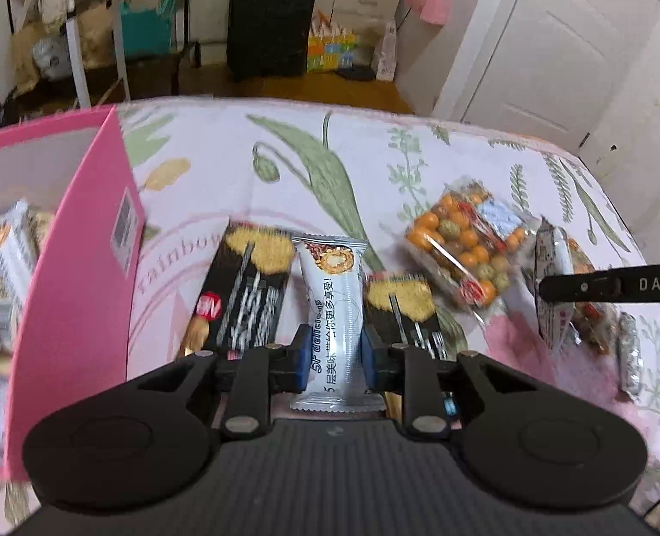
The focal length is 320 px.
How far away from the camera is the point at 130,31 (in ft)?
2.497

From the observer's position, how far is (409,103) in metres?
1.344

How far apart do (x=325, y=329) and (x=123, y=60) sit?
4.009ft

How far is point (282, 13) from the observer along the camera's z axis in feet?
3.276

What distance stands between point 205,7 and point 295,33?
45.6cm

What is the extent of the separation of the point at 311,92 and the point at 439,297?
1287 millimetres

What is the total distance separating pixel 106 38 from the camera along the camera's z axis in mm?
762

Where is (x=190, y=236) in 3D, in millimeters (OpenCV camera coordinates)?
(-106, -24, 228)

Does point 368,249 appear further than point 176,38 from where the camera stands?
No

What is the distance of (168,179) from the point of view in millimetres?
256

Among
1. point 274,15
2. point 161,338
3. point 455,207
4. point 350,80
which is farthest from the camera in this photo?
point 350,80

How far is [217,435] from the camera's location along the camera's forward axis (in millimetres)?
58

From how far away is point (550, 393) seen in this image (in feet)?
0.207

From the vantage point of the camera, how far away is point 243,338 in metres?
0.184

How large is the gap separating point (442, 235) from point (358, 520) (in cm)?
21.5

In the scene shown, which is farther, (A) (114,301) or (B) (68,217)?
(A) (114,301)

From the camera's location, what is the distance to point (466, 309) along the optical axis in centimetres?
21.2

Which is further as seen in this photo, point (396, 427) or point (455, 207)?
point (455, 207)

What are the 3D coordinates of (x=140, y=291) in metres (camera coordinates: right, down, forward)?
(-0.132, 0.018, 0.196)

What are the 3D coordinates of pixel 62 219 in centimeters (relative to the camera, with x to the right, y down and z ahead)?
(-11.4, -2.0, 9.9)

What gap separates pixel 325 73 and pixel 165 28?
2.666ft

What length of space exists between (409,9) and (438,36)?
1.060ft

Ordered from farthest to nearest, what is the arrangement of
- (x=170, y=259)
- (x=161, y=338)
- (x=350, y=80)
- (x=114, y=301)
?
(x=350, y=80), (x=170, y=259), (x=161, y=338), (x=114, y=301)
